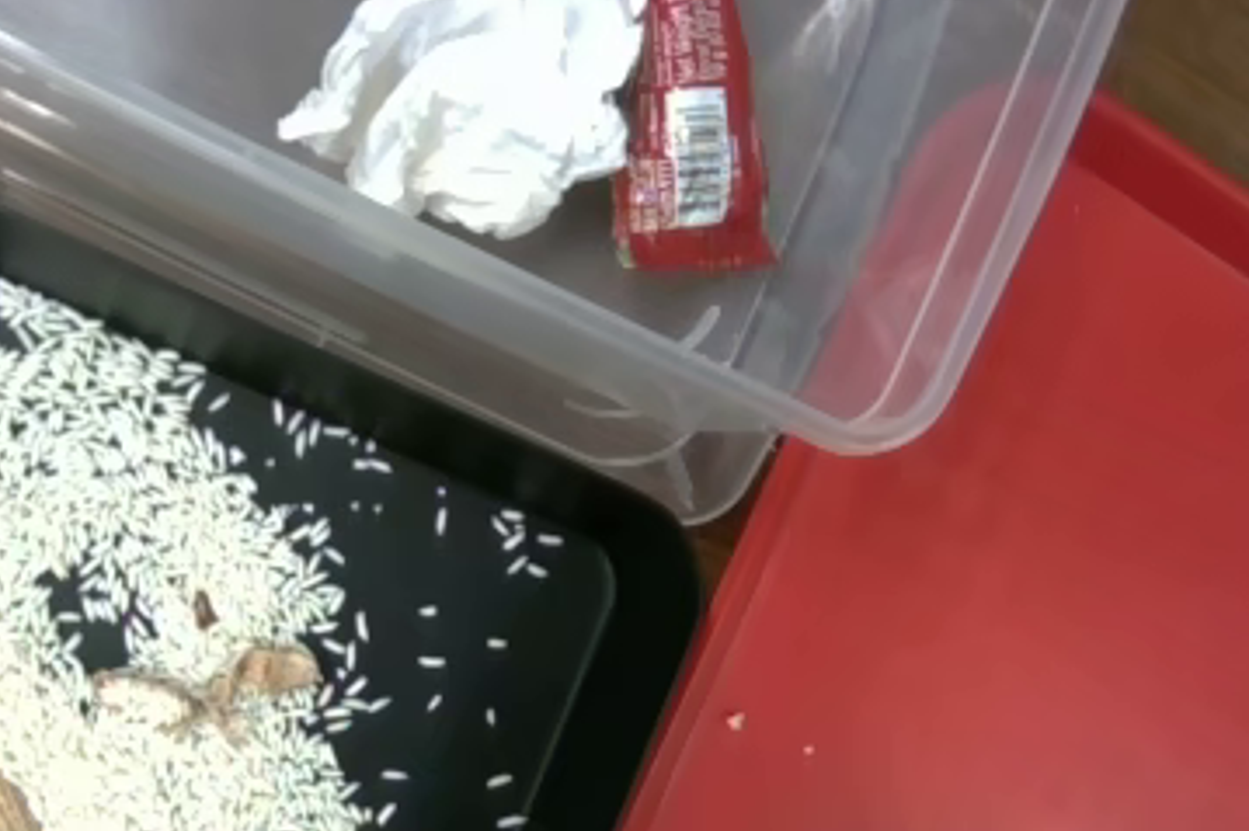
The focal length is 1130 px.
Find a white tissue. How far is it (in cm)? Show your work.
Pixel: (464, 113)
Opposite edges: (311, 92), (614, 92)
Span in pixels = 614 - 311 = 303 px
Physical span: about 6.9 cm
Depth = focal length * physical span / span in pixels = 1130 * 6.9 / 303 = 25.7 cm
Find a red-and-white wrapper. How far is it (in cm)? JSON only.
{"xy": [694, 182], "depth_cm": 28.1}
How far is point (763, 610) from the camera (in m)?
0.32
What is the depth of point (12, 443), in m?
0.27
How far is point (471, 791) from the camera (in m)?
0.30
